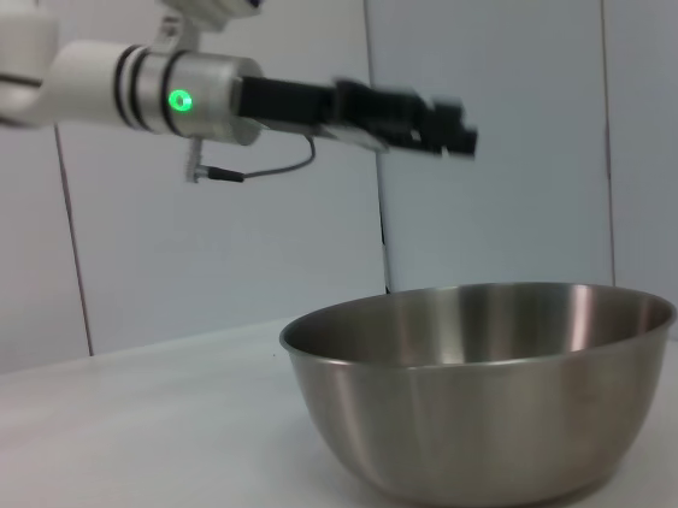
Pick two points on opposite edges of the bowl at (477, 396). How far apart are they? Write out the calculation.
Physical span ≈ 17.9 cm
Edges: (309, 410), (657, 384)
Span in the image = √((657 - 309)² + (410 - 384)²) = 349 px
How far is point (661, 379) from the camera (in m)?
0.568
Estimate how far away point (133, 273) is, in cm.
83.5
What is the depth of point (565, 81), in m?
0.717
